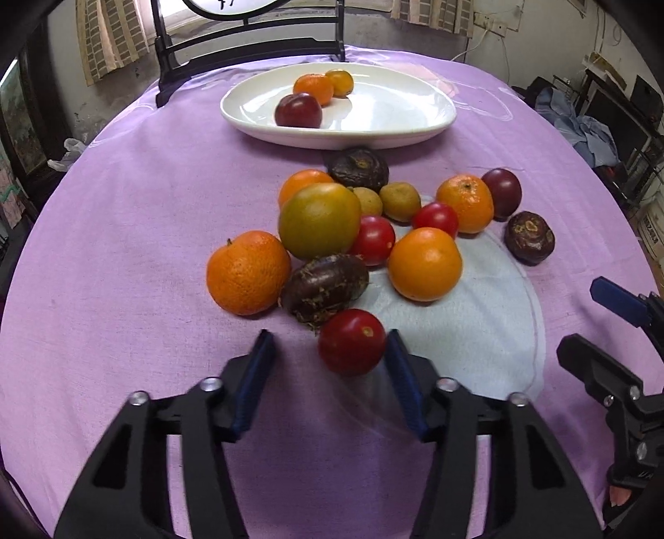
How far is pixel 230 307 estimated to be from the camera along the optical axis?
112mm

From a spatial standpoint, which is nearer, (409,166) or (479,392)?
(479,392)

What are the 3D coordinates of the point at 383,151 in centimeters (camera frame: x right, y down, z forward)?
(4.9, -10.8, 20.4)

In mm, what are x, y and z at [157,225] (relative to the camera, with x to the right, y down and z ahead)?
(-130, -37, 162)

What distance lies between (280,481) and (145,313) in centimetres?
12.3

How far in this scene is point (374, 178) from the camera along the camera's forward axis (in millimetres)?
160

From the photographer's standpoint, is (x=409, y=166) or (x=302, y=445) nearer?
(x=302, y=445)

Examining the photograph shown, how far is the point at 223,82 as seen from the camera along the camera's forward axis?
0.317m

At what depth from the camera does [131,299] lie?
13.1 cm

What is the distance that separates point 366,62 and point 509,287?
0.475 meters

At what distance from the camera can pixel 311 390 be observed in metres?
0.112

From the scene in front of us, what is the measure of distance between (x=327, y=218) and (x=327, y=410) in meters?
0.088

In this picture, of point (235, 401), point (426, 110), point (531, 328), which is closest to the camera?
point (235, 401)

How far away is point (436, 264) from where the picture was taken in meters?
0.113

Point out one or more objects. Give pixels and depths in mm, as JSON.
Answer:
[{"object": "white plate", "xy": [374, 137], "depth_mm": 161}, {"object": "small red tomato", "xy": [352, 341], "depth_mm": 97}]

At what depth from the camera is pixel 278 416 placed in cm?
10.5

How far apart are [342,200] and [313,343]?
70 millimetres

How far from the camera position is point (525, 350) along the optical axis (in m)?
0.116
